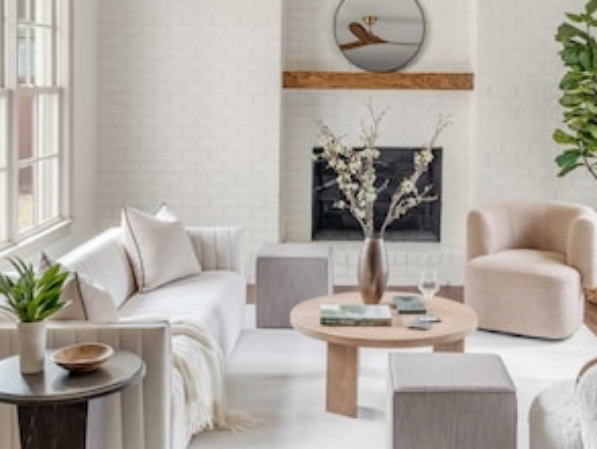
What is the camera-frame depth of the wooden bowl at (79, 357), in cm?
305.3
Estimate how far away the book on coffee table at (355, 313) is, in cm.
438.7
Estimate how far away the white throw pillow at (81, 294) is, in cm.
356.6
